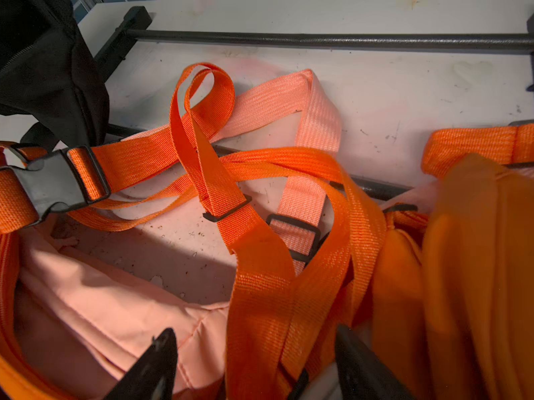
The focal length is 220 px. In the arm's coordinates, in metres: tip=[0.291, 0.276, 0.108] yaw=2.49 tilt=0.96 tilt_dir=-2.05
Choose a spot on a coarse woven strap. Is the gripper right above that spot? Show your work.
Coarse woven strap: pixel (514, 143)
Where the gripper would land: (278, 334)
Offset right in the picture ≈ 0.178 m
Offset up in the picture ≈ 0.114 m
Picture right, in the arm's axes = (cos(yaw), sin(yaw)) = (cos(2.49), sin(2.49)) = (-0.795, 0.606)
Picture up, in the arm's axes = (-sin(yaw), cos(yaw)) = (-0.606, -0.795)
Move = offset right * picture right + offset up * picture up = 0.178 * (-0.795, 0.606) + 0.114 * (-0.606, -0.795) = (-0.211, 0.017) m
New position = tip + move = (0.291, 0.276) + (-0.211, 0.017) = (0.080, 0.293) m
Length of the move = sqrt((-0.211)^2 + 0.017^2) = 0.212 m
Lined up (within 0.02 m)? 0.212 >= 0.02, so no
